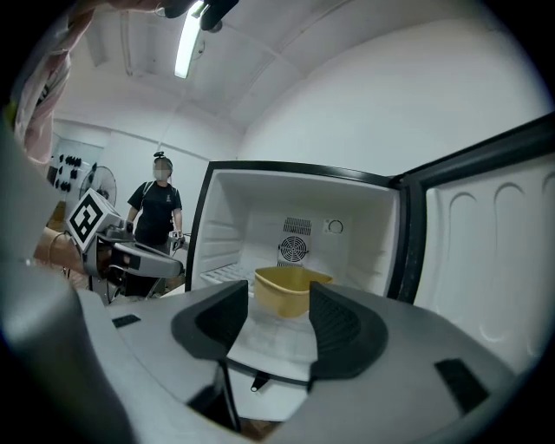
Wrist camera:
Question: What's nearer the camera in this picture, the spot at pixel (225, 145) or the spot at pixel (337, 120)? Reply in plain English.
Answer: Checking the spot at pixel (225, 145) against the spot at pixel (337, 120), the one with less depth is the spot at pixel (337, 120).

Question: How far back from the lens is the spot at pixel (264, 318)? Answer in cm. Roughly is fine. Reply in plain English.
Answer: The camera sees the spot at pixel (264, 318) at a depth of 37 centimetres.

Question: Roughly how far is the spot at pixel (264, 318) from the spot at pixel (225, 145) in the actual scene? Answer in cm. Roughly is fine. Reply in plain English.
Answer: The distance separating the spot at pixel (264, 318) and the spot at pixel (225, 145) is roughly 276 centimetres.

